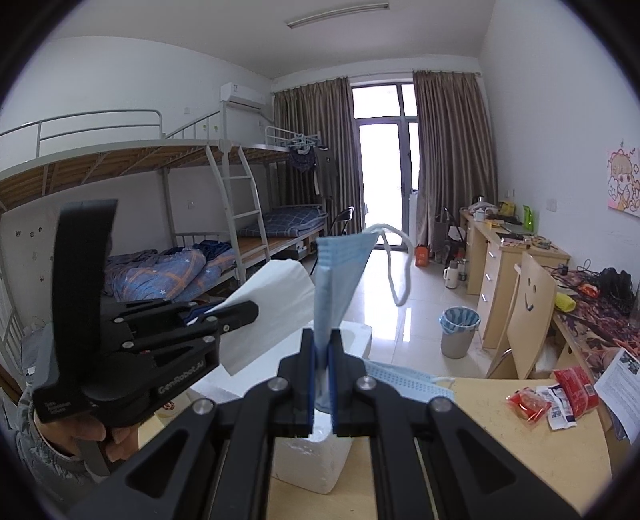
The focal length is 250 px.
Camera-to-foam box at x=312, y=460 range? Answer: The depth of the foam box at x=312, y=460 is 0.17 m.
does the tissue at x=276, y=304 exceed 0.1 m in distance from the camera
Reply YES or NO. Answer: YES
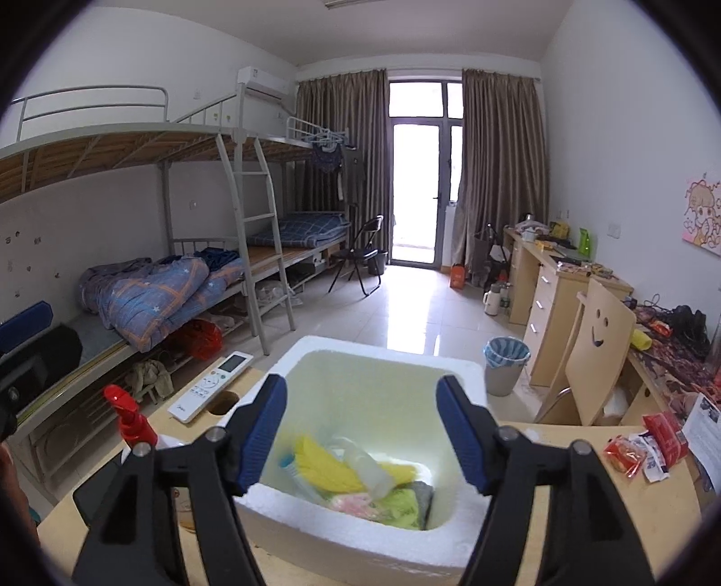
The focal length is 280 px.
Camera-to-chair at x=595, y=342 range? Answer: The depth of the chair at x=595, y=342 is 0.66 m.
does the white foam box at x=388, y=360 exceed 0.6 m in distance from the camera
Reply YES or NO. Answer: NO
